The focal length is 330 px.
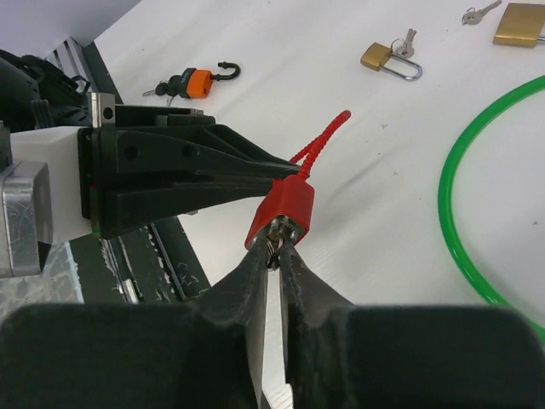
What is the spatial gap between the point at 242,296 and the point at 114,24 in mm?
768

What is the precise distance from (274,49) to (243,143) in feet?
0.985

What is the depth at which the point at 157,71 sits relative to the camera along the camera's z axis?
558 mm

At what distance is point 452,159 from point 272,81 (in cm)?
25.5

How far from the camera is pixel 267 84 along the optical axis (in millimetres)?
459

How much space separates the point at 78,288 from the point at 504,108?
1.790ft

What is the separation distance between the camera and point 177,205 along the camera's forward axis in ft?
0.634

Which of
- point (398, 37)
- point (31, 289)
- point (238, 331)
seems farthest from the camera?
point (31, 289)

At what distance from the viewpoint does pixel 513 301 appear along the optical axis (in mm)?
277

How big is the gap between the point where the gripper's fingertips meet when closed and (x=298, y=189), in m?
0.036

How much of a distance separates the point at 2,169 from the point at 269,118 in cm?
34.0

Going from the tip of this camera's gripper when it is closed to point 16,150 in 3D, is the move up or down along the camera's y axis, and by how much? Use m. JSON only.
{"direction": "up", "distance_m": 0.043}

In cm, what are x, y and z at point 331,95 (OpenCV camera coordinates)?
(7.0, -14.1, 41.6)

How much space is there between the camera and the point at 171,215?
19.4 centimetres

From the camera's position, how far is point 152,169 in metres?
0.176

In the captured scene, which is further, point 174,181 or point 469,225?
point 469,225

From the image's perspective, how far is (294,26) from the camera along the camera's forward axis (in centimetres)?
48.2

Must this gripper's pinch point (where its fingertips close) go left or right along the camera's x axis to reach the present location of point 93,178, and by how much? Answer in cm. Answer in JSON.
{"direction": "left", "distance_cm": 9.4}

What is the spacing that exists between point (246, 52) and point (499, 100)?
34.0 cm

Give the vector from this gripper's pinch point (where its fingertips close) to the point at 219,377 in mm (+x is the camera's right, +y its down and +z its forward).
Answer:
(-9, 10, -93)

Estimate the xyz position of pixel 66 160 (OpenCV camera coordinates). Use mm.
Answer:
(-103, -24, 163)

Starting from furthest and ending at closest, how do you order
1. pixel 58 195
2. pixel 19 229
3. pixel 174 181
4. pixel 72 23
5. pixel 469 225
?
pixel 72 23 → pixel 469 225 → pixel 174 181 → pixel 58 195 → pixel 19 229

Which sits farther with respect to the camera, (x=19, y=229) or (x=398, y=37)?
(x=398, y=37)

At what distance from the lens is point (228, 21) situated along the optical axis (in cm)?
53.9

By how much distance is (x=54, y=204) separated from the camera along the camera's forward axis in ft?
0.528

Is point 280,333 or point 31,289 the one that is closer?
point 280,333

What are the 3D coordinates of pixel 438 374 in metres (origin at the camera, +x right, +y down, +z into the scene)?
(0.015, 0.015, 0.030)
